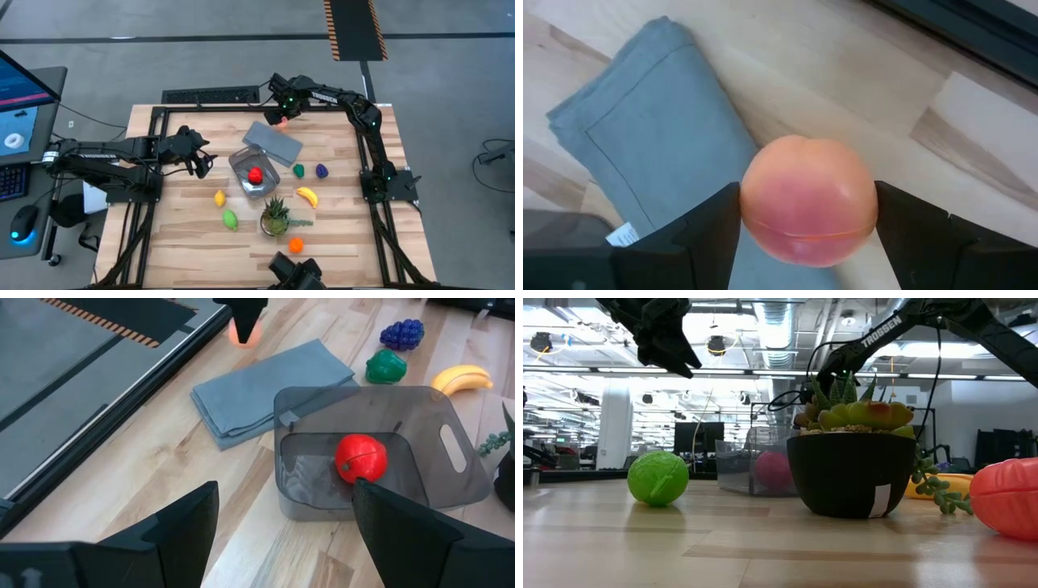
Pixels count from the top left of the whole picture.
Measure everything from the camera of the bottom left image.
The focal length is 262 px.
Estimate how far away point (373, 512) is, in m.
0.087
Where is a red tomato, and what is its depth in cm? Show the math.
Position in the image: (360, 457)
Opposite edges: (335, 459), (388, 459)
Size in the image = 388 − 335 = 53 px
True size ≈ 5.8 cm
Depth = focal length × true size / size in the image = 262 × 5.8 / 53 = 28.7 cm
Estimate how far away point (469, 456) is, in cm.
25.5
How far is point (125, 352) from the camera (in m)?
1.799
